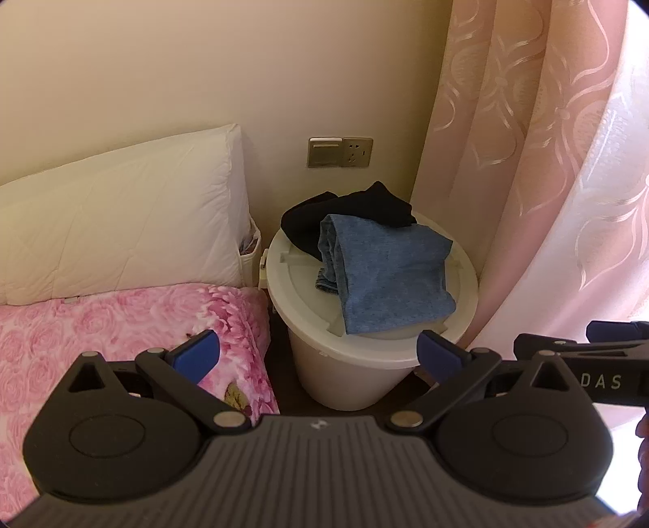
- Estimate the distance from the camera to the spot at (296, 276). (in m)
= 0.631
- Depth reading at the wall socket plate, in m?
= 0.735
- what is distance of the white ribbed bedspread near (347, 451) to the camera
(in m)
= not in frame
- Point to the white pillow.
= (122, 227)
- Camera distance of the spot at (313, 264), in m?
= 0.657
- How much distance separates the camera from the pink patterned curtain near (548, 162), in m?
= 0.371
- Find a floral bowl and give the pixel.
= not in view
